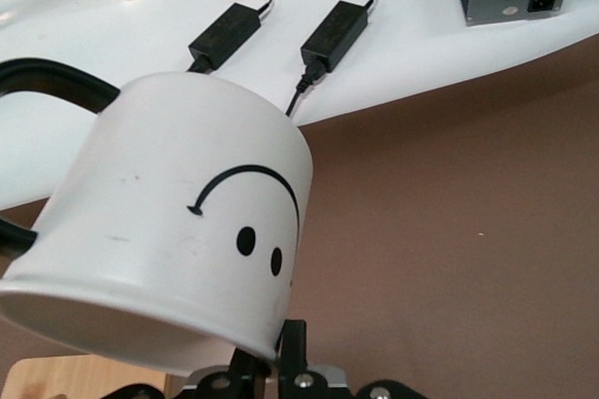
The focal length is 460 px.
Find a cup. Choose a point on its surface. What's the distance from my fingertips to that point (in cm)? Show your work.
Where the fingertips would meet: pixel (275, 348), depth ~ 16.4 cm
Cup: pixel (154, 263), depth ~ 10.7 cm
Ahead = object depth - fingertip depth = 10.7 - 16.4 = -5.7 cm
Right of the fingertips ~ -2.5 cm
Down from the fingertips ~ -4.1 cm
Distance = sqrt(ahead**2 + right**2 + down**2) = sqrt((-5.7)**2 + (-2.5)**2 + (-4.1)**2) = 7.5 cm
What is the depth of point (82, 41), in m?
0.73
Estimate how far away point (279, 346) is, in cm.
13.9
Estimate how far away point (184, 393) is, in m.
0.12
